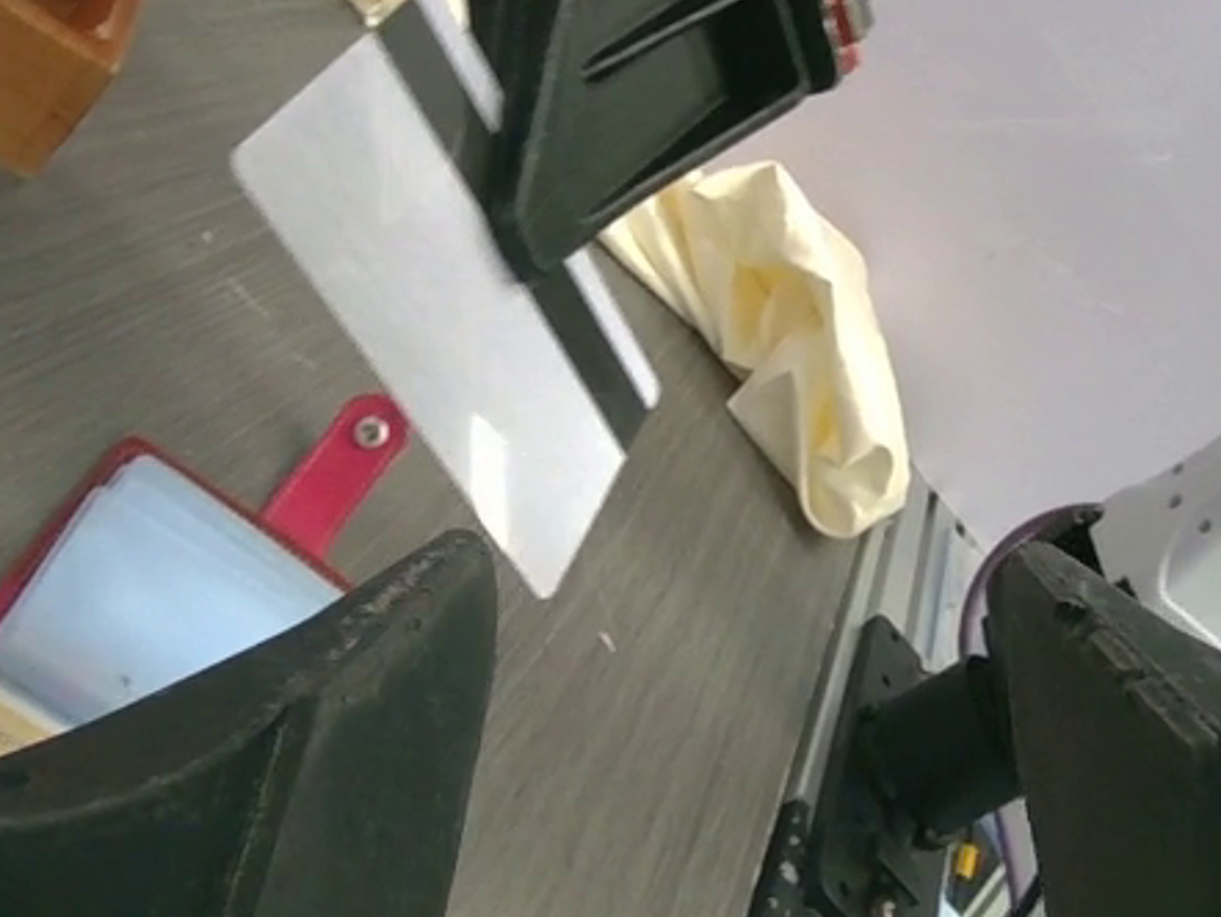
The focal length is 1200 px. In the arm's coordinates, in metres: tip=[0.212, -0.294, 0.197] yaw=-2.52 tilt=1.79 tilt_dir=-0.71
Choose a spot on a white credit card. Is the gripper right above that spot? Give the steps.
White credit card: pixel (346, 169)
Going straight down, the gripper lands: below the picture
Offset right in the picture: about -0.065 m
Offset up in the picture: about 0.039 m
Picture right, in the arm's axes = (cos(yaw), sin(yaw)) = (cos(-2.52), sin(-2.52)) = (-0.813, -0.582)
Picture up, in the arm's axes = (-sin(yaw), cos(yaw)) = (0.582, -0.813)
Move = offset right * picture right + offset up * picture up = -0.065 * (-0.813, -0.582) + 0.039 * (0.582, -0.813) = (0.076, 0.006) m
Target = tip + move = (0.212, -0.294) + (0.076, 0.006) = (0.288, -0.288) m
Distance to move = sqrt(0.076^2 + 0.006^2) = 0.076 m
Lined up (within 0.02 m)? 0.076 >= 0.02, so no
